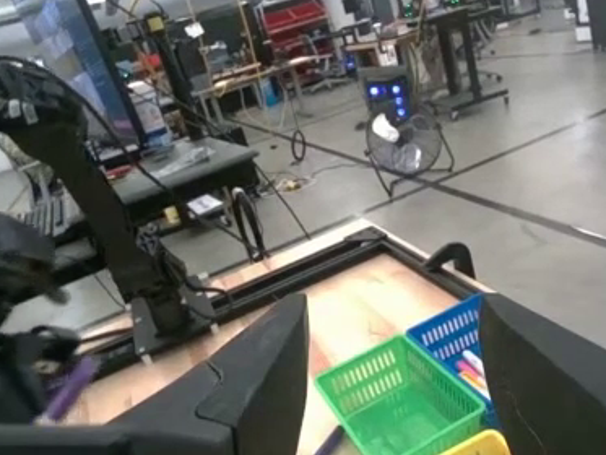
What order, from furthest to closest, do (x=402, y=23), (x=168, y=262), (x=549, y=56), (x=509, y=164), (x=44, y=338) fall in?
(x=549, y=56) → (x=402, y=23) → (x=509, y=164) → (x=168, y=262) → (x=44, y=338)

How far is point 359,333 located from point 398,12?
14.754 ft

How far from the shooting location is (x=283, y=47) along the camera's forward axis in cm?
500.8

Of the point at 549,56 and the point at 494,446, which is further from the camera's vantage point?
the point at 549,56

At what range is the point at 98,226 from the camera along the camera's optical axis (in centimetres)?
70.9

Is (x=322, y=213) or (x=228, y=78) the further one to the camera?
(x=228, y=78)

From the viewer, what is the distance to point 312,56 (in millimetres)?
5071

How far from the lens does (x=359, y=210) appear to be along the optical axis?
336.8cm

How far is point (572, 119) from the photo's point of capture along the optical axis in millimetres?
3804

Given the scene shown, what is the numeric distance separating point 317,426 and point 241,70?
4739mm

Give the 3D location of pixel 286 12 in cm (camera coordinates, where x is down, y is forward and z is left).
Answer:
(-201.0, 489.4, 14.5)

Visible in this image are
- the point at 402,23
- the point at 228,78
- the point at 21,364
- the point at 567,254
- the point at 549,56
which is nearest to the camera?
the point at 21,364

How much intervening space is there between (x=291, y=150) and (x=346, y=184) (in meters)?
1.127

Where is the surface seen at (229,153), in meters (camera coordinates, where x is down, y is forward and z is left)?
(-0.184, 1.324, 0.179)

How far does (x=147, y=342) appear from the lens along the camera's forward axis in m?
0.807

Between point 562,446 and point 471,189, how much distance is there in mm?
3326

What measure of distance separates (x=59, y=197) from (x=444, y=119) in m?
3.850

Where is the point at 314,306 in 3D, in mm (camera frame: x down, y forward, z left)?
(120, 805, -19)

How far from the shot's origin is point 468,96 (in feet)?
15.553

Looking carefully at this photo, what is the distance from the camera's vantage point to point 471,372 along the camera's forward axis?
543 millimetres

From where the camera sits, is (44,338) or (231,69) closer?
(44,338)

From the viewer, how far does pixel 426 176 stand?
143.08 inches

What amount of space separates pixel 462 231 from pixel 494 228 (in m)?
0.170
